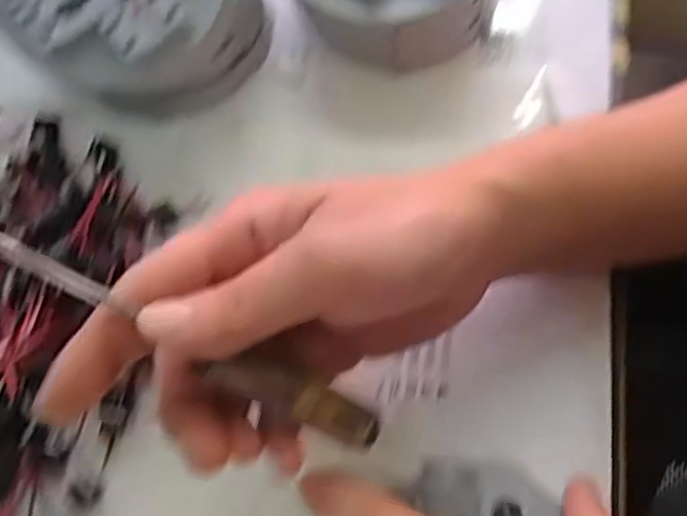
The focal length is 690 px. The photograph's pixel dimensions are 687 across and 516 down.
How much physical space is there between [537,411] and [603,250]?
76mm

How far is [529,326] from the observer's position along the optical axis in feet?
0.990

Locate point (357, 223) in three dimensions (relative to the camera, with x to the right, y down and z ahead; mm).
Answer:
(5, -11, 225)

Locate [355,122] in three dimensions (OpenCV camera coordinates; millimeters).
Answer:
(8, -68, 355)

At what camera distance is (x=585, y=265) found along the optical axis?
0.284 metres

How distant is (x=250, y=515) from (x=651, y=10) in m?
0.334

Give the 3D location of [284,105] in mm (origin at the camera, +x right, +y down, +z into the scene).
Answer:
(-28, -77, 361)

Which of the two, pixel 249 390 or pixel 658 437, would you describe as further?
pixel 658 437

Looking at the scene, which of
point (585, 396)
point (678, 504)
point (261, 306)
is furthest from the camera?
point (678, 504)

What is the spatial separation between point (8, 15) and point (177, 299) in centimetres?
16.9

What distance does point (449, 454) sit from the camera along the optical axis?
11.46 inches

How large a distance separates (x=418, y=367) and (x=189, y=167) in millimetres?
151

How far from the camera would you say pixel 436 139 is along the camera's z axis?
35.1 centimetres

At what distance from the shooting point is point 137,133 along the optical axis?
364mm

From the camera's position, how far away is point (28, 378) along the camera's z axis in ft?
0.975

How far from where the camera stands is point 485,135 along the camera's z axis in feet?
1.145

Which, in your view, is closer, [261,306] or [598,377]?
[261,306]

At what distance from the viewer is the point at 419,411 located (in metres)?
0.300

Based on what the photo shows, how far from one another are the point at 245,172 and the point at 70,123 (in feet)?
0.287

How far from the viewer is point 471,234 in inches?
9.46

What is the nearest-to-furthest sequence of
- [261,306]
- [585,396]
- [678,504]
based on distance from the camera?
[261,306] < [585,396] < [678,504]

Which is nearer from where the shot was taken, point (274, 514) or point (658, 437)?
point (274, 514)

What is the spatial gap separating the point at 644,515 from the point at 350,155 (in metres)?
0.251
